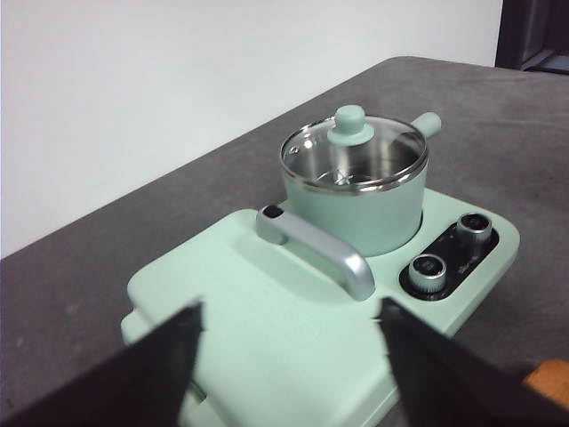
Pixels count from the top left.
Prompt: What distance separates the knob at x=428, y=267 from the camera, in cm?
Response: Around 37.5 cm.

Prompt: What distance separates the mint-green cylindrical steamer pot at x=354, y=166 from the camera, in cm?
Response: Around 44.5 cm.

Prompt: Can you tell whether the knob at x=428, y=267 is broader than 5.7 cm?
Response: No.

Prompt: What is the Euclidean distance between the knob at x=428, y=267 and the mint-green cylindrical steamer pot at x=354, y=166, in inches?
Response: Around 5.4 in.

